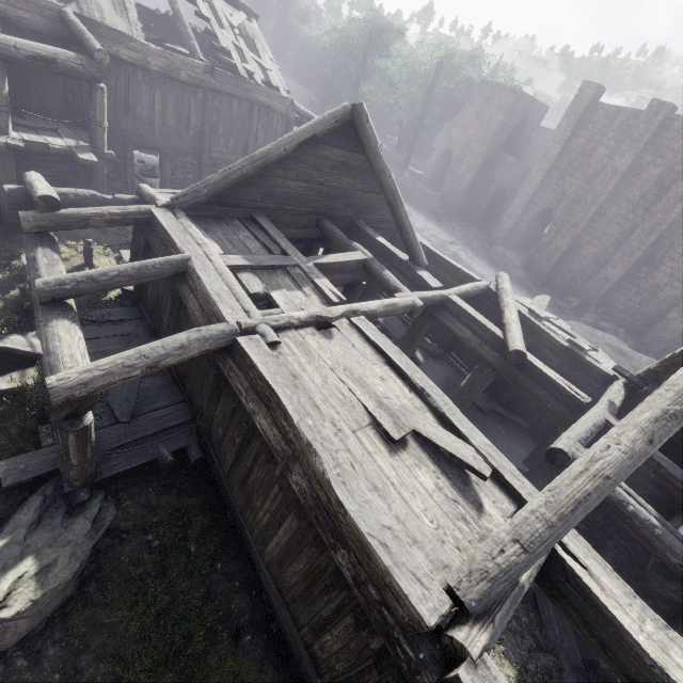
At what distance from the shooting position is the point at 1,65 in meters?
8.56

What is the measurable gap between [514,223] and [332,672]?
33170 mm

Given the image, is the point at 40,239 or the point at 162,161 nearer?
the point at 40,239

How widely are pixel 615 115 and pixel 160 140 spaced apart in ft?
95.9

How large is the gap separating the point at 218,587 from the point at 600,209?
104ft

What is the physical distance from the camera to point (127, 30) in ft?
40.6

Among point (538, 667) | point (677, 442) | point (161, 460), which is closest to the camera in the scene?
point (161, 460)

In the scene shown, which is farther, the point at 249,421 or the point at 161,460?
the point at 161,460

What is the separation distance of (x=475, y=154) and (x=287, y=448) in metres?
35.7

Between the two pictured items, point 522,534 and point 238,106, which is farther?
point 238,106

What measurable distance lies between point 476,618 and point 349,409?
2.78 meters

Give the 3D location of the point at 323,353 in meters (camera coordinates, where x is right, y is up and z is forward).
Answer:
(-0.31, -0.21, 5.98)

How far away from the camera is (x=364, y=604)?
383 centimetres

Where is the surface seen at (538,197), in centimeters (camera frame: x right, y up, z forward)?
(1639, 1195, 2842)

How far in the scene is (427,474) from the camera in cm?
480

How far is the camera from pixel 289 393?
4.91m

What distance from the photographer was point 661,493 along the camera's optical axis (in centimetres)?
686

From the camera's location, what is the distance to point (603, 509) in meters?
10.1

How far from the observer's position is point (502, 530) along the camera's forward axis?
12.7 ft

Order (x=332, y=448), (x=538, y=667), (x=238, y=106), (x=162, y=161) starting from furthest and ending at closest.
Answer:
(x=238, y=106), (x=162, y=161), (x=538, y=667), (x=332, y=448)

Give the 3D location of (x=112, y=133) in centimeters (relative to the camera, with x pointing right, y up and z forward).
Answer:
(-850, 771, 1269)

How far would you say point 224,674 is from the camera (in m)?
4.93

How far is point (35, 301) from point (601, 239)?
32056mm
